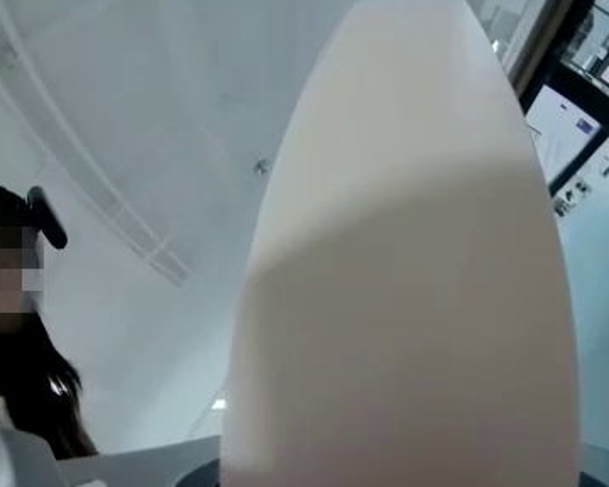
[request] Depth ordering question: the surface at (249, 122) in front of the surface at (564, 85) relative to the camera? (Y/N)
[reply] N
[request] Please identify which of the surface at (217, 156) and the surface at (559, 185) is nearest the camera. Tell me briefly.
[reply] It's the surface at (559, 185).
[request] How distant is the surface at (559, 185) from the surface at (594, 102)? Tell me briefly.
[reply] About 0.22 m apart.
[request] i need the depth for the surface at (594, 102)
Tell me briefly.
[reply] Estimated at 0.27 m.
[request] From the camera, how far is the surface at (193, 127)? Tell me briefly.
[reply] Looks like 2.76 m.
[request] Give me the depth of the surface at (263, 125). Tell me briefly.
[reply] Estimated at 3.05 m.
